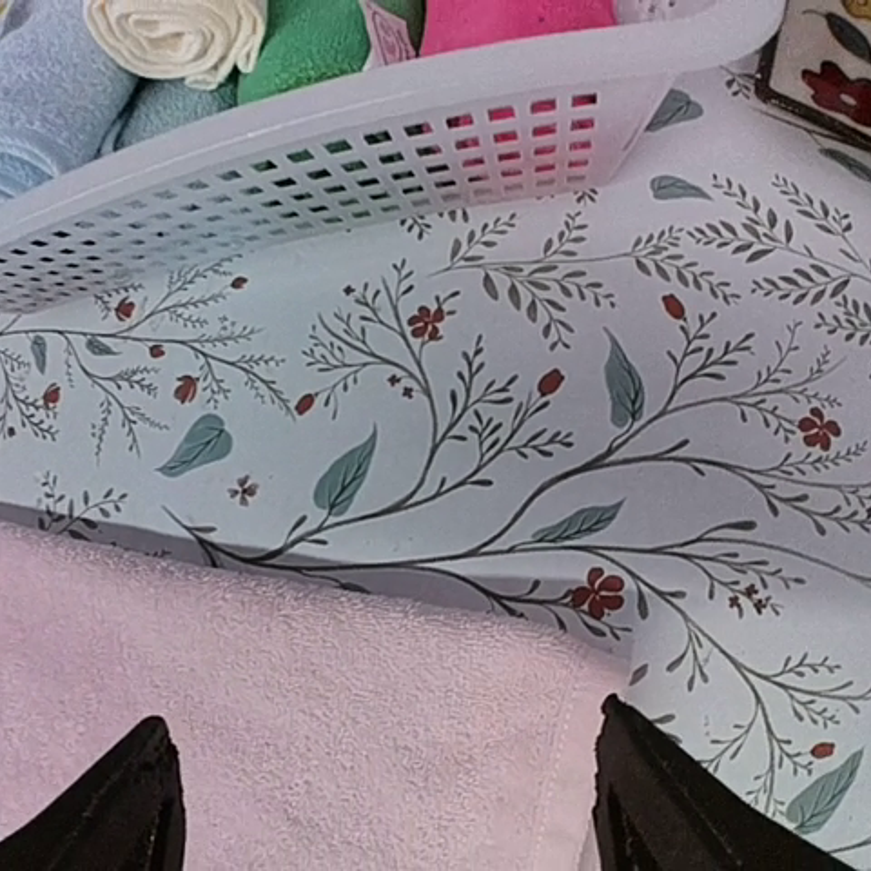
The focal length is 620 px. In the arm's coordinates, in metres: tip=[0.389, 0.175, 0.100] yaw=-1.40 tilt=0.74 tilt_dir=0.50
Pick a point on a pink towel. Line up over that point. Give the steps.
Pink towel: pixel (354, 733)
Where the gripper would land: (473, 672)
Error right in the picture ≈ -0.039 m
Error up in the picture ≈ -0.022 m
Picture right, in the arm's axes = (cos(yaw), sin(yaw)) = (cos(-1.40), sin(-1.40)) = (0.170, -0.985)
Picture up, in the arm's axes = (-sin(yaw), cos(yaw)) = (0.985, 0.170)
Move = error right × picture right + error up × picture up = -0.039 × (0.170, -0.985) + (-0.022) × (0.985, 0.170) = (-0.028, 0.035) m
Goal = tip + move = (0.389, 0.175) + (-0.028, 0.035) = (0.361, 0.210) m
Length of the move = √((-0.028)² + 0.035²) = 0.045 m
Lined up before moving (within 0.02 m)? 0.045 ≥ 0.02, so no
